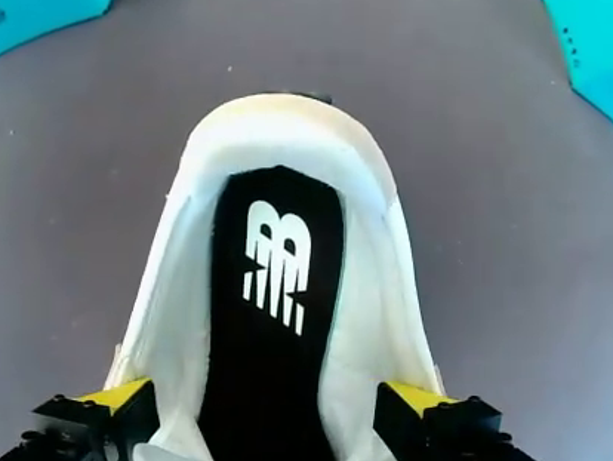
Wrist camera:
Camera distance of the dark insole near 273,335? Answer in a sentence. I'd estimate 0.136 meters.
Is point 412,291 more than 0.061 meters from where the picture was taken? Return a boolean. True
Nearer to camera: point 61,245, or point 45,411? Answer in a sentence. That would be point 45,411.
What distance is point 418,368 from the camera at? Tell me briefly. Around 0.094 meters.
